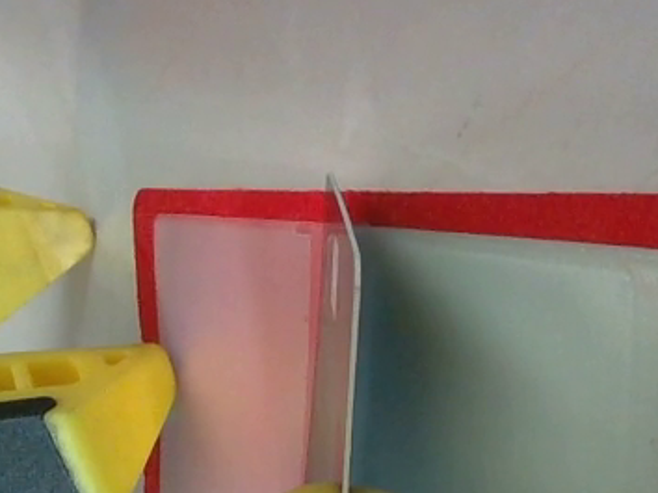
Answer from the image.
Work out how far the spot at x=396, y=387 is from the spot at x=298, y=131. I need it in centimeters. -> Between the spot at x=396, y=387 and the spot at x=298, y=131, the distance is 5.8 centimeters.
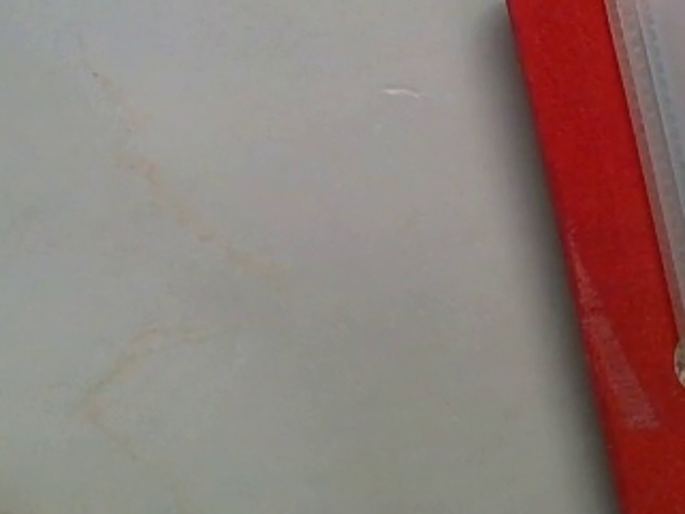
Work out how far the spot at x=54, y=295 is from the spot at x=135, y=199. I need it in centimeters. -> Between the spot at x=54, y=295 and the spot at x=135, y=199, the distance is 1.5 centimeters.
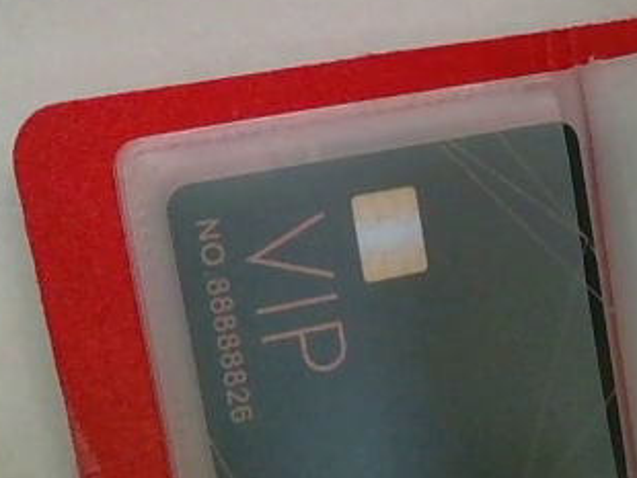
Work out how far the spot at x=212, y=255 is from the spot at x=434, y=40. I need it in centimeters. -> Between the spot at x=212, y=255 and the spot at x=434, y=40, the distance is 4.3 centimeters.
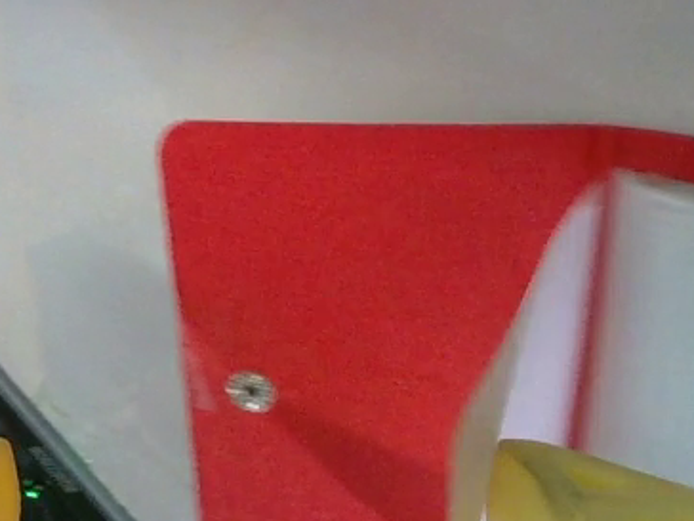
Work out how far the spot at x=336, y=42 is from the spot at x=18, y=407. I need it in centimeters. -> Between the spot at x=336, y=42 and the spot at x=18, y=407, the distance is 35.1 centimeters.
